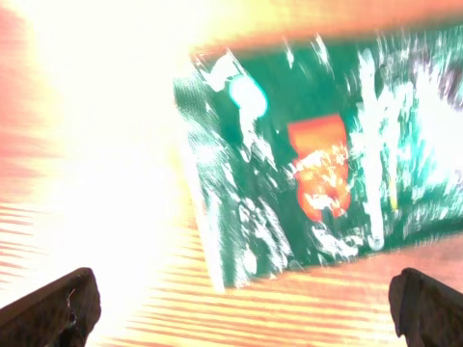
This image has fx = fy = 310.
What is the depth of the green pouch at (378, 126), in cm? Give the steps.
Physical size ≈ 12.6 cm
Edges: (364, 37), (397, 246)
Apparent size = √((397 − 364)² + (246 − 37)²) = 212 px
Depth = focal length × physical size / apparent size = 310 × 12.6 / 212 = 18.4 cm
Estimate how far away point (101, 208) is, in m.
0.21
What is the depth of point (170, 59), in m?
0.18
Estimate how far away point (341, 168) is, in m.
0.18
